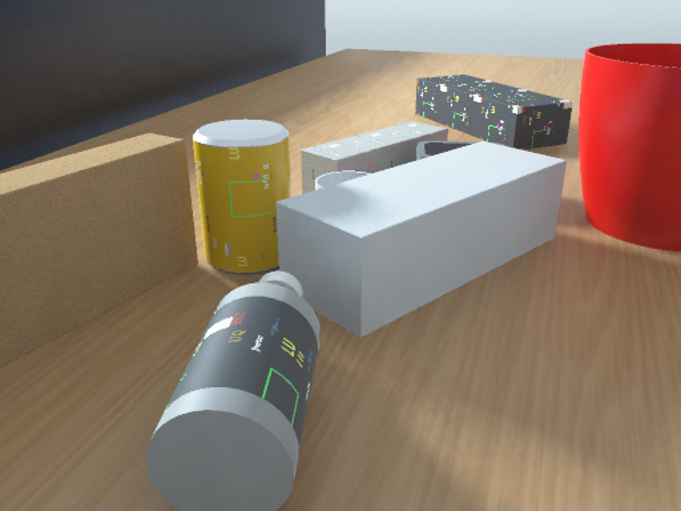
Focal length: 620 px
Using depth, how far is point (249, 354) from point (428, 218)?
Roughly 18.6 centimeters
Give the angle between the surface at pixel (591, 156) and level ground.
Roughly 80°
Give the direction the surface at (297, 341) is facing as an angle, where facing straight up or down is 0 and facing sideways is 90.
Roughly 50°
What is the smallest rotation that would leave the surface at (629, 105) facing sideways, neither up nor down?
Roughly 4°
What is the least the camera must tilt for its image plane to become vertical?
Roughly 25°
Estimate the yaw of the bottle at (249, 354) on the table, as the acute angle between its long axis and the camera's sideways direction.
Roughly 86°
